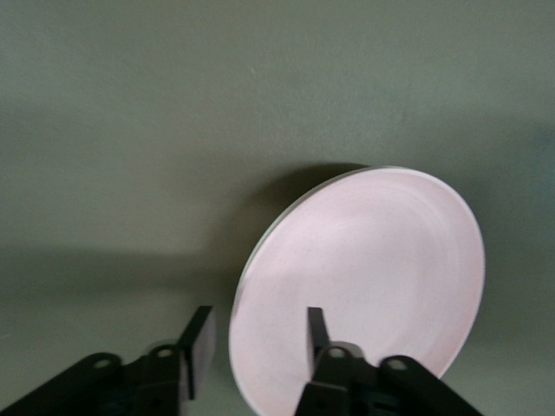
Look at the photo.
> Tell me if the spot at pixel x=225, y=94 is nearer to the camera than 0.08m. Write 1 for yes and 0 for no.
0
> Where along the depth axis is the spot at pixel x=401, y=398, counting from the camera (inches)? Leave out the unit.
3.8
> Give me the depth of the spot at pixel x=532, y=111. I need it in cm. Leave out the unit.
26.2
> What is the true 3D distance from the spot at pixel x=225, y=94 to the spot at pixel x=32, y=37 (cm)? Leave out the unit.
9.7
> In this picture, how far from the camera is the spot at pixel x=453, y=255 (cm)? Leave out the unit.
25.1
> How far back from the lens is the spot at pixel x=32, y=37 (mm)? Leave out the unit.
164
